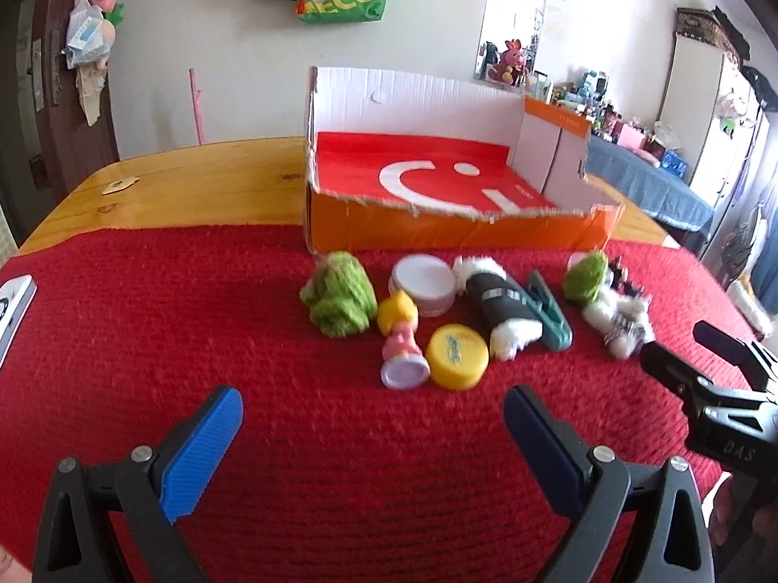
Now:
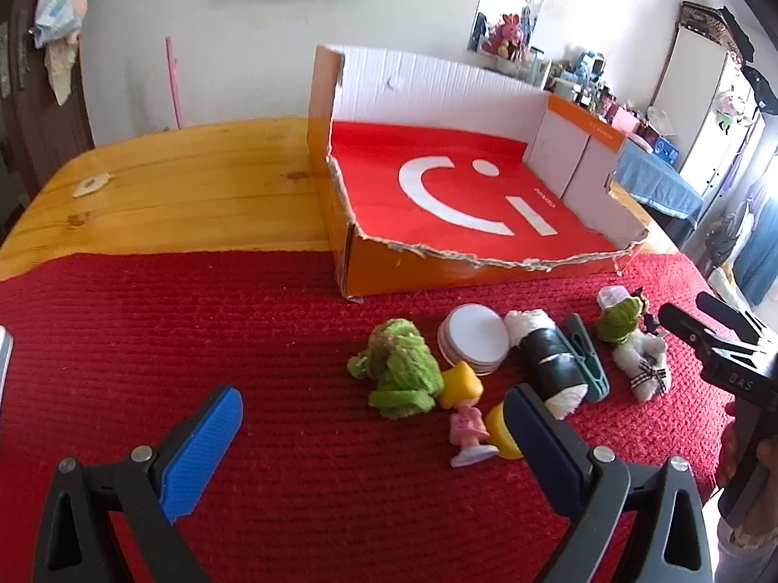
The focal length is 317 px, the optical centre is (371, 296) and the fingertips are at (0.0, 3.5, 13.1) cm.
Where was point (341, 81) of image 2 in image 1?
[316, 88]
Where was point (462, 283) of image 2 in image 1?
[418, 243]
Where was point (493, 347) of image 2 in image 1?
[438, 288]
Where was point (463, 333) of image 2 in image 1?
[409, 276]
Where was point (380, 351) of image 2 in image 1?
[320, 271]
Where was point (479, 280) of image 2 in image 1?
[436, 242]
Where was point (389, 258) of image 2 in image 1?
[340, 210]
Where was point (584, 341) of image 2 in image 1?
[542, 292]
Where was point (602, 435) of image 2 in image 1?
[568, 383]
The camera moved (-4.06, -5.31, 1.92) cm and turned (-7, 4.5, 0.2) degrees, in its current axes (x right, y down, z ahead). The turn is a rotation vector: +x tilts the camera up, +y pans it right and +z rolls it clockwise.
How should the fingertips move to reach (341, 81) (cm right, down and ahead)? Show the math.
In image 1: (316, 88)
Lens distortion: too large to triangulate
Depth by eye ≈ 15.9 cm
Right of the camera ≈ -1.8 cm
Down from the camera ≈ -13.0 cm
Offset = (right, down, depth) - fingertips = (-1.8, -13.0, 15.9) - (0.0, 3.5, 13.1) = (-1.8, -16.5, 2.8) cm
Between the fingers? no
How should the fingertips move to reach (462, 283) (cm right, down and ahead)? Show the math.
In image 1: (418, 243)
Lens distortion: small
Without the rotation = (418, 243) rotated by (7, -4.5, -0.2) degrees = (393, 203)
Shift in y = 203 - 283 = -80 px
Pixels from centre = 203 - 296 = -93 px
Depth = (focal length × move down - pixels from centre × move ahead) / shift = (317 × (-5.31) - (-93) × 1.92) / (-80) = (-1683.27 - (-178.56)) / (-80) = -1504.71 / (-80) = 18.8 cm
Right of the camera = (x - centre x) × depth / focal length = (462 - 371) × 18.8 / 317 = 5.4 cm
Down from the camera = (y - centre y) × depth / focal length = (283 - 296) × 18.8 / 317 = -0.8 cm
Offset = (right, down, depth) - fingertips = (5.4, -0.8, 18.8) - (0.0, 3.5, 13.1) = (5.4, -4.3, 5.7) cm
Between the fingers? no
